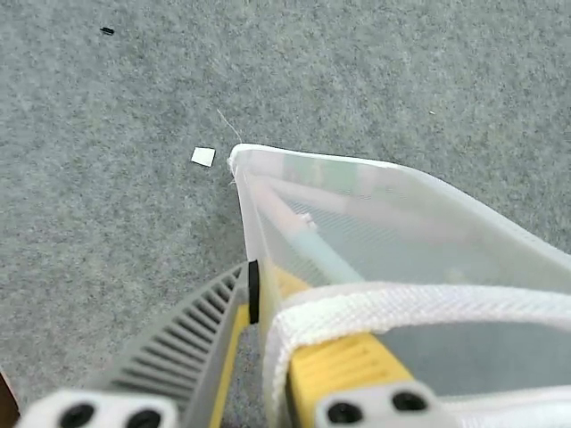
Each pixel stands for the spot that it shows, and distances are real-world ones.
Euclidean the spot at pixel 63,374–the spot at pixel 491,184: 0.339m.
Euclidean the spot at pixel 311,144–the spot at pixel 34,341: 0.228m.
Euclidean the spot at pixel 416,29–the spot at pixel 410,320: 0.289m.
deeper of the spot at pixel 416,29 and the spot at pixel 63,374: The spot at pixel 416,29.
the spot at pixel 311,144 depth: 0.300m.
sensor-to-spot at pixel 117,197 distance: 0.274m.
nearer of the spot at pixel 410,320 and the spot at pixel 34,341: The spot at pixel 410,320.
